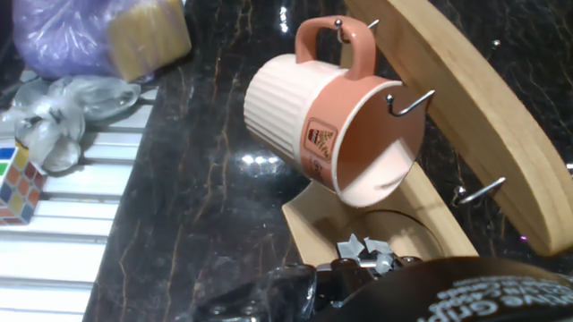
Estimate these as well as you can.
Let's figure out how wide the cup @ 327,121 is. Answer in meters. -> about 0.082 meters
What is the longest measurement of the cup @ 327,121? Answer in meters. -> about 0.122 meters
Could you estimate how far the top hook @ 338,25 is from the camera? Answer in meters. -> about 0.232 meters
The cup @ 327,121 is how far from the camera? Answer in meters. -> about 0.235 meters
